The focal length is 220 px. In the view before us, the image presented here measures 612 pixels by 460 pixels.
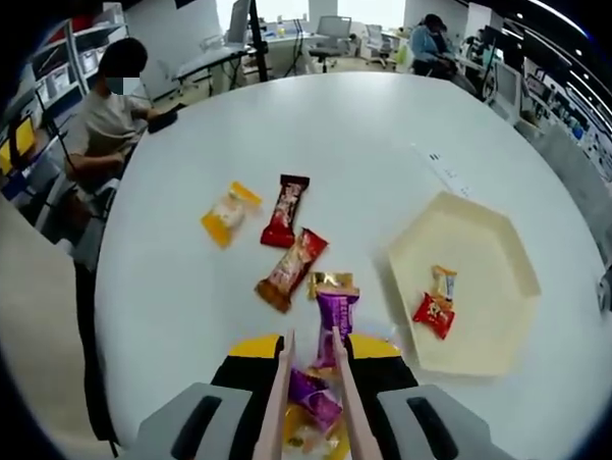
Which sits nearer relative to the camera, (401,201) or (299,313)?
(299,313)

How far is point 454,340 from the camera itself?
151 mm

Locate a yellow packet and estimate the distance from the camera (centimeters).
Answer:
[227, 212], 23.4 centimeters

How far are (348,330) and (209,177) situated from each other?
0.280 m

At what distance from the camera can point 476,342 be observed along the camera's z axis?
5.70 inches

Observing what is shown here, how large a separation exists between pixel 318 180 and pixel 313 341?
195mm

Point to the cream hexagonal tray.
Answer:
(494, 341)

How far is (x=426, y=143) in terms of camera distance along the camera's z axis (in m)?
0.326

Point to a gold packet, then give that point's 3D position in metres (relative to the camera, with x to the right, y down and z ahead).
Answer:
(331, 283), at (0.024, 0.050, 0.199)

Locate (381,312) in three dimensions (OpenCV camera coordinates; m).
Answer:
(0.070, 0.077, 0.183)

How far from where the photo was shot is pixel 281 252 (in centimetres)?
22.4

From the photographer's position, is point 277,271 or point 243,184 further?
point 243,184

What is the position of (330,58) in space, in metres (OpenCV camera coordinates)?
(0.402, -3.104, 2.974)

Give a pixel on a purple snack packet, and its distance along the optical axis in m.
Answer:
(334, 320), 0.168 m

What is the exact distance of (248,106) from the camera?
433 millimetres

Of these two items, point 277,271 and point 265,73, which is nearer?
point 277,271

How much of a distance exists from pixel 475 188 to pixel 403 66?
375.0 cm

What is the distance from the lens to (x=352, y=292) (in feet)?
0.625

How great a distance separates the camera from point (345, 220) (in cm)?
24.1

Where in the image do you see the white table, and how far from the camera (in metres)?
(372, 147), 0.316 metres

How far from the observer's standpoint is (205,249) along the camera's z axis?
231 millimetres

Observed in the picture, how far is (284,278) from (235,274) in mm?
56

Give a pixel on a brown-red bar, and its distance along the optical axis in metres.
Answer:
(291,268), 0.201 metres
